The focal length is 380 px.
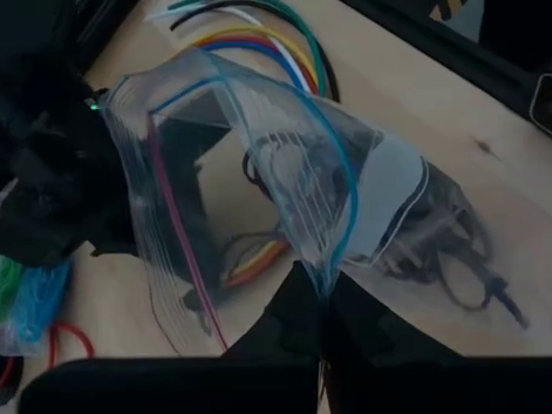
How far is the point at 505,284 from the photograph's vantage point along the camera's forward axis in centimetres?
18.8

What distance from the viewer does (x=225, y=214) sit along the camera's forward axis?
0.292m

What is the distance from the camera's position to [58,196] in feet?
0.644

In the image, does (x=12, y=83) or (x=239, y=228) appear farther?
(x=239, y=228)

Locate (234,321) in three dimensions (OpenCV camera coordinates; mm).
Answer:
(-29, 80, 265)

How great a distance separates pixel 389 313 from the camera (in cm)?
7.3

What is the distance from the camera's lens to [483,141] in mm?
209

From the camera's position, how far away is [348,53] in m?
0.270

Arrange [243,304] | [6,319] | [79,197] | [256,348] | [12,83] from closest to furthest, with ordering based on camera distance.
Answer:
1. [256,348]
2. [12,83]
3. [79,197]
4. [243,304]
5. [6,319]

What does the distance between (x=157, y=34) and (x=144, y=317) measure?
28.2cm

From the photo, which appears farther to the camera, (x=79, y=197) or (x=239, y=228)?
(x=239, y=228)

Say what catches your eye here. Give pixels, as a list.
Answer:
- clear zip bag (259, 172)

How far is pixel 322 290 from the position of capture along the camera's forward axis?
8.5 cm

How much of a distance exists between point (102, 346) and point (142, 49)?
0.973ft

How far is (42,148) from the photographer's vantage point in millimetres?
196

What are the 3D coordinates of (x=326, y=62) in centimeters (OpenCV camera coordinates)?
(3.7, -10.4, 27.5)

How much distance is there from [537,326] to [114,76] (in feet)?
1.435

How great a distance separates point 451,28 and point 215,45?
19.9 cm
